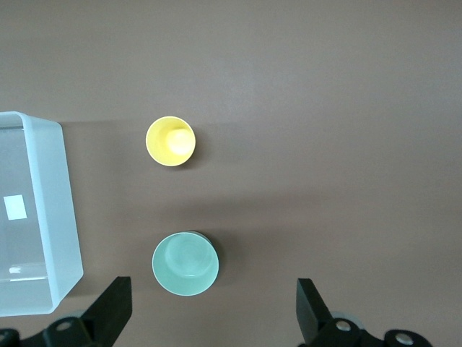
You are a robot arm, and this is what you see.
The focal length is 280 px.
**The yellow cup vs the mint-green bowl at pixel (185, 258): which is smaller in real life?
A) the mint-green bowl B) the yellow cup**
B)

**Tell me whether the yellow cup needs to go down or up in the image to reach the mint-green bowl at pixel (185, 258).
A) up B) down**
B)

